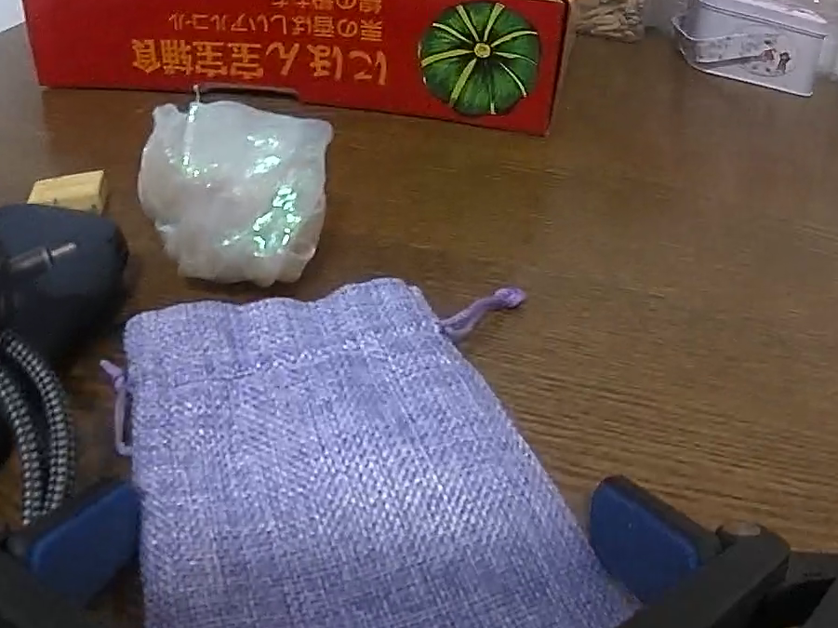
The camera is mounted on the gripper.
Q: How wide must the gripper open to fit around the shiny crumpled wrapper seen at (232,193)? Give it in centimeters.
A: It's about 5.9 centimeters across.
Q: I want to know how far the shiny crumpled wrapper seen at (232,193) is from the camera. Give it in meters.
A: About 0.192 meters.
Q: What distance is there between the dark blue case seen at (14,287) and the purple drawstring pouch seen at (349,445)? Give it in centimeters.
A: It's about 9.2 centimeters.
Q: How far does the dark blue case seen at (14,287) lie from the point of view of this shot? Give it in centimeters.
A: The camera is 15.4 centimeters from the dark blue case seen at (14,287).
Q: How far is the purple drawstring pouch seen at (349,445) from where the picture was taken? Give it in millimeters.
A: Maybe 166 millimeters.
